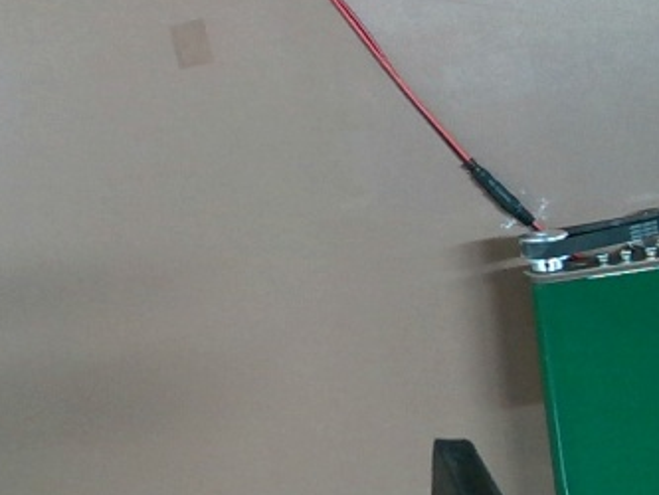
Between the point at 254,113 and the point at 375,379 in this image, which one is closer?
the point at 254,113

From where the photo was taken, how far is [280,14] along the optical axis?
19.59 inches

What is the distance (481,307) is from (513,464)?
0.112m

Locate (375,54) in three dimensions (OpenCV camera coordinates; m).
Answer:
(0.030, -0.129, 0.506)

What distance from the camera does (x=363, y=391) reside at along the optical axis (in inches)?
21.35

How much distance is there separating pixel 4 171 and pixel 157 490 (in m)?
0.244

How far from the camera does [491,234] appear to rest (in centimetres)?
53.1

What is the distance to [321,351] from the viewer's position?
0.536 m

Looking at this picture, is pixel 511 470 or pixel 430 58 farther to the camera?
pixel 511 470

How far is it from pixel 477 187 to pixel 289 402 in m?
0.195

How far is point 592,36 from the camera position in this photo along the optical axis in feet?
1.690

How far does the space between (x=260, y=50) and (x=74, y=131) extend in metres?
0.137

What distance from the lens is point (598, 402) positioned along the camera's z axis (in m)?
0.483

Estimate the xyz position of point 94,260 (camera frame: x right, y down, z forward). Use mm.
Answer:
(-161, 9, 514)

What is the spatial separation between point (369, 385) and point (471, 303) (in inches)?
3.52

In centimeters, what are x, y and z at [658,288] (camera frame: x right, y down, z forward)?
(19.2, 2.3, 47.3)

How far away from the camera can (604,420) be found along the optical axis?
48.5 centimetres

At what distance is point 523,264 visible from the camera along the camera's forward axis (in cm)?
53.6

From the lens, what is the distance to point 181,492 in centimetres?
54.4

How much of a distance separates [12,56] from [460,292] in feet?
1.122
